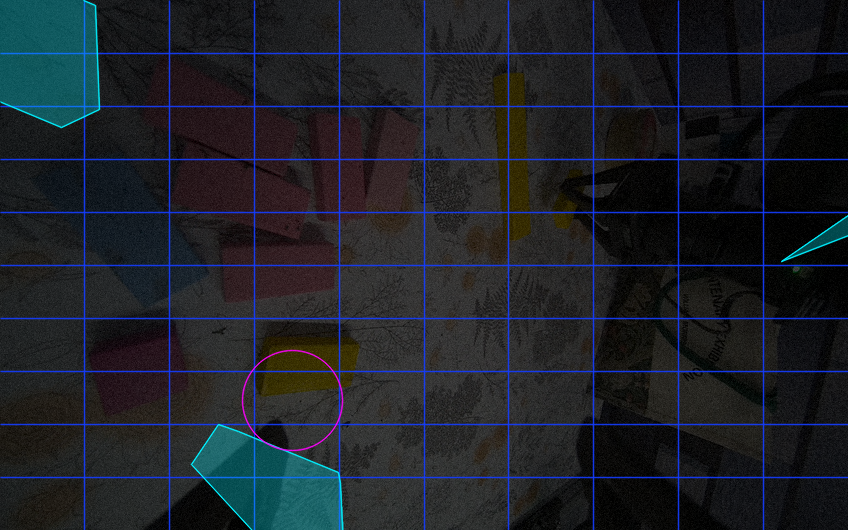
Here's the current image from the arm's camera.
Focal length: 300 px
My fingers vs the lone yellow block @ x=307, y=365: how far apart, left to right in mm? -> left: 78
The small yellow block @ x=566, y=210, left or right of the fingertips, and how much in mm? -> right: 158
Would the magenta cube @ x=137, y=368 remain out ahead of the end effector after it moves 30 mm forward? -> Yes.
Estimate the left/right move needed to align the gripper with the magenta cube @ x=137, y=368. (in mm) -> left: 136
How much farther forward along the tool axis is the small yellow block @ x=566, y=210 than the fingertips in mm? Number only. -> 266
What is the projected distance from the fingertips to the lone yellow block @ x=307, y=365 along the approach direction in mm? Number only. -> 82
